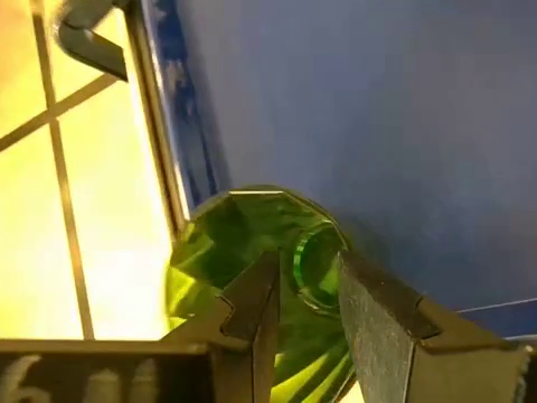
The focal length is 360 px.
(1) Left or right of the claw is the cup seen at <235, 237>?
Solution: Left.
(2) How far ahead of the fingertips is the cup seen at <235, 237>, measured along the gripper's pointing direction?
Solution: ~0.05 metres.
